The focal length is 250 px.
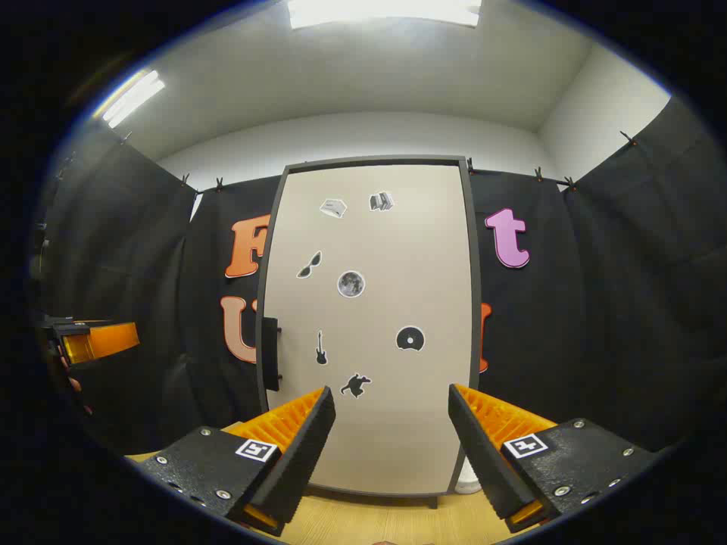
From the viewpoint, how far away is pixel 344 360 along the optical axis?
0.37 meters

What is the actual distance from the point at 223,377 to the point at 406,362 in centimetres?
99.0

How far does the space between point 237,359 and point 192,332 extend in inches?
10.90

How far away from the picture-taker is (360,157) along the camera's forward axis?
479 mm

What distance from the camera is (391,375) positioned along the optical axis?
35.3 cm

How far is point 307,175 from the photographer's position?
0.49 m

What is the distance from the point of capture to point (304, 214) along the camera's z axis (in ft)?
1.51

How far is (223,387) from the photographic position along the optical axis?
87.8 centimetres

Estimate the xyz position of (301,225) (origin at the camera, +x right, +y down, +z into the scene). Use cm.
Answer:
(-12.2, -10.3, 45.5)

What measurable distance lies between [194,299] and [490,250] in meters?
1.31

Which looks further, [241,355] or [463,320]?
[241,355]

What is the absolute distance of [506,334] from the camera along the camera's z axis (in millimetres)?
645

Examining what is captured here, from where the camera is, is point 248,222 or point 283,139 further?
point 283,139

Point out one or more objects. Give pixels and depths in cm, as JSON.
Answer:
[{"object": "dark handle", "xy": [270, 353], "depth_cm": 37.9}]

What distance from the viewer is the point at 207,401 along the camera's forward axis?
32.07 inches

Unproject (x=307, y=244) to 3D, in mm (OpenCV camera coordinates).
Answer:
(-106, -58, 441)

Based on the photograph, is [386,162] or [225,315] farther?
[225,315]

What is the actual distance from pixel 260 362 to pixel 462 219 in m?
0.45
